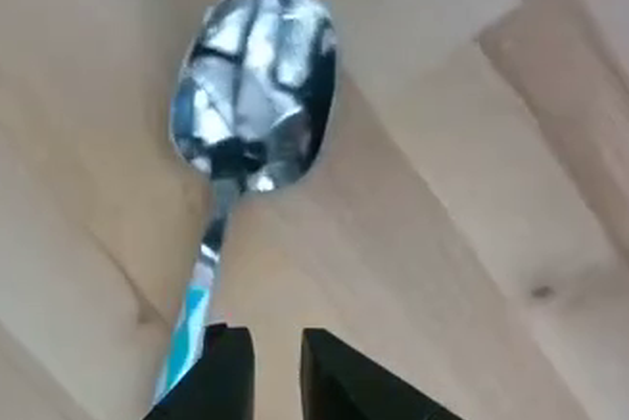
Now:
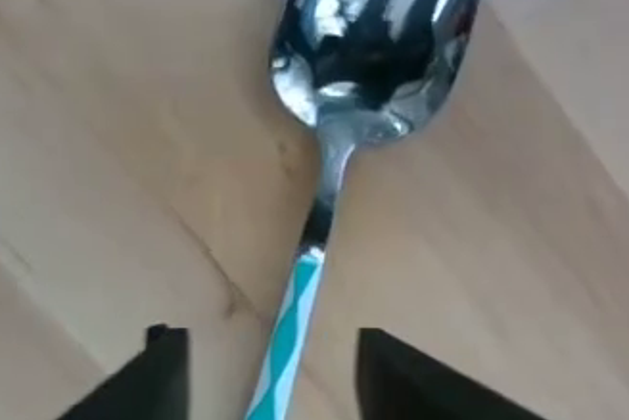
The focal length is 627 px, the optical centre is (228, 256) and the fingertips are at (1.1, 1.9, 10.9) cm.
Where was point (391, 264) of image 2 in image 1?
[272, 288]
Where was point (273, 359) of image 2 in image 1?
[170, 364]
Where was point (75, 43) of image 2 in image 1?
[13, 96]
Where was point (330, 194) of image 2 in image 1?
[220, 229]
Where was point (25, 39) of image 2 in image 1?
out of view
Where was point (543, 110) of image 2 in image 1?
[399, 170]
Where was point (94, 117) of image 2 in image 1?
[30, 157]
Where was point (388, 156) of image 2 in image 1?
[268, 200]
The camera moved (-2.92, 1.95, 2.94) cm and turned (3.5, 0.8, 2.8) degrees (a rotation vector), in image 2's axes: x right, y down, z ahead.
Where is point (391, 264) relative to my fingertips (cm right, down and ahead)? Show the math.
Match in image 1: (272, 288)
Lens distortion: small
Without the rotation = (272, 288) rotated by (-3.5, -0.8, -2.8) degrees = (266, 325)
Disparity in x = 266 - 391 = -125 px
Pixels from centre = 266 - 228 = 38 px
Depth = (focal length * move right - pixels from centre * move ahead) / disparity = (627 * (-2.92) - 38 * 2.94) / (-125) = (-1830.84 - 111.72) / (-125) = -1942.56 / (-125) = 15.5 cm
Right of the camera = (x - centre x) * depth / focal length = (391 - 228) * 15.5 / 627 = 4.0 cm
Down from the camera = (y - centre y) * depth / focal length = (264 - 256) * 15.5 / 627 = 0.2 cm
From the fingertips = (right, down, depth) - fingertips = (4.0, 0.2, 15.5) - (1.1, 1.9, 10.9) = (2.9, -1.7, 4.6) cm
Is that point where the fingertips would close? no
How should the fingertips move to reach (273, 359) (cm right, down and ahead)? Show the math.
Match in image 1: (170, 364)
Lens distortion: small
Without the rotation = (170, 364) rotated by (-3.5, -0.8, -2.8) degrees = (167, 407)
Disparity in x = 167 - 273 = -106 px
Pixels from centre = 167 - 228 = -61 px
Depth = (focal length * move right - pixels from centre * move ahead) / disparity = (627 * (-2.92) - (-61) * 2.94) / (-106) = (-1830.84 - (-179.34)) / (-106) = -1651.5 / (-106) = 15.6 cm
Right of the camera = (x - centre x) * depth / focal length = (273 - 228) * 15.6 / 627 = 1.1 cm
Down from the camera = (y - centre y) * depth / focal length = (359 - 256) * 15.6 / 627 = 2.6 cm
From the fingertips = (right, down, depth) - fingertips = (1.1, 2.6, 15.6) - (1.1, 1.9, 10.9) = (0.0, 0.7, 4.7) cm
Is that point where the fingertips would close? no
